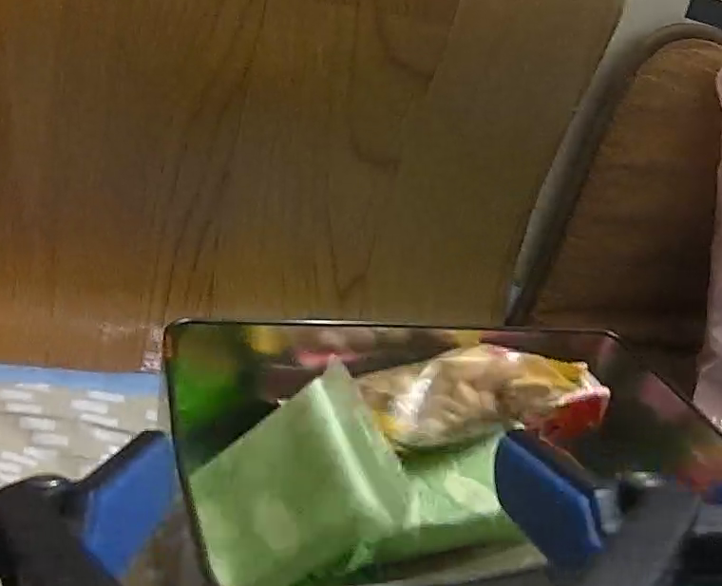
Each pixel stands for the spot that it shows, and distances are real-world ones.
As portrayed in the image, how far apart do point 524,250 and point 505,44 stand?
0.438ft

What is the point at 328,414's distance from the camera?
197 millimetres

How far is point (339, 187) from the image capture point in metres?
0.351

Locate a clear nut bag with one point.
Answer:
(470,396)

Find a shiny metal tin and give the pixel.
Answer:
(185,387)

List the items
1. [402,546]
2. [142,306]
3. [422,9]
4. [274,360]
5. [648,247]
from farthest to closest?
[648,247] → [142,306] → [422,9] → [274,360] → [402,546]

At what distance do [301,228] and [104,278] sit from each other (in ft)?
0.342

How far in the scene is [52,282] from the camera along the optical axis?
1.090 ft

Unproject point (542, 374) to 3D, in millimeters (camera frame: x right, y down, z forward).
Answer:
(63, 29, 239)

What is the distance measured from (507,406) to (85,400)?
0.178m

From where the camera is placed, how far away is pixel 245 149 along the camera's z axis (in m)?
0.326

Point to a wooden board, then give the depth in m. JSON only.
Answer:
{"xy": [622, 197], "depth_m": 0.393}

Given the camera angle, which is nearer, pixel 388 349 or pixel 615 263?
pixel 388 349

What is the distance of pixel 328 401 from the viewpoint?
20.2 cm

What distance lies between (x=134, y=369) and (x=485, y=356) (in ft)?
0.575

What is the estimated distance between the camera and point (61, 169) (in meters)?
0.305

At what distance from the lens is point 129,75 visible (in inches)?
11.45

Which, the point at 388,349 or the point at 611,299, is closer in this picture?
the point at 388,349

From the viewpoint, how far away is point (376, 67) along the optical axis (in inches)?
12.45

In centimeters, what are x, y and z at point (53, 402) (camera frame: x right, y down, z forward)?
(-13.2, 4.8, 28.2)
